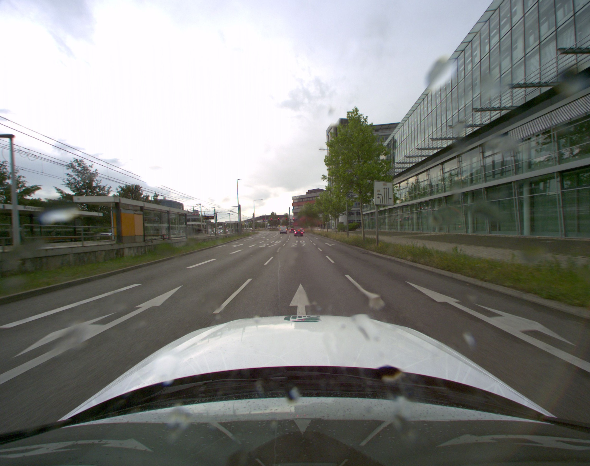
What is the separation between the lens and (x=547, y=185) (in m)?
15.3

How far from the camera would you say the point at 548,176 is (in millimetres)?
14579

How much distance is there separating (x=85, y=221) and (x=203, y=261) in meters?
41.2

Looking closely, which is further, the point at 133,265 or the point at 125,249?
the point at 125,249

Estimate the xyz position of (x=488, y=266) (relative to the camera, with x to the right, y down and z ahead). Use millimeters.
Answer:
(5573, 1011, 6492)

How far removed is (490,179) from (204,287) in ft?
76.8

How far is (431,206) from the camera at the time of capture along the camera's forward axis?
85.9 feet

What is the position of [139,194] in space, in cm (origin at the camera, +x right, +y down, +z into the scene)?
(-3647, -833, 5031)

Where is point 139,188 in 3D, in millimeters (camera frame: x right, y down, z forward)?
(-37289, -10072, 51495)

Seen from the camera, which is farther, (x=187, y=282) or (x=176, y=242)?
(x=176, y=242)

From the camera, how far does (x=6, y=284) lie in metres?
5.95

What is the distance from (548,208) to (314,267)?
1742cm

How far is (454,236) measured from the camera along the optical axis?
61.2 feet

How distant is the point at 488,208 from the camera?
60.4 feet

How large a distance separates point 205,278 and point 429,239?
17.4 meters

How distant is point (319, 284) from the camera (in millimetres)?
6292

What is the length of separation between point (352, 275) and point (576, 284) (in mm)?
4786

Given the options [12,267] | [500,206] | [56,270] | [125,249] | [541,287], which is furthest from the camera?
[500,206]

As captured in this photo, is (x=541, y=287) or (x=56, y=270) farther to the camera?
(x=56, y=270)

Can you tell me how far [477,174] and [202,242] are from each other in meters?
28.9

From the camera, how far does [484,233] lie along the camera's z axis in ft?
63.4

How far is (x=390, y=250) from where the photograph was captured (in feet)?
41.5

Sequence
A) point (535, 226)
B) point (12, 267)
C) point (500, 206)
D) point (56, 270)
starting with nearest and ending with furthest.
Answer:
point (12, 267) → point (56, 270) → point (535, 226) → point (500, 206)
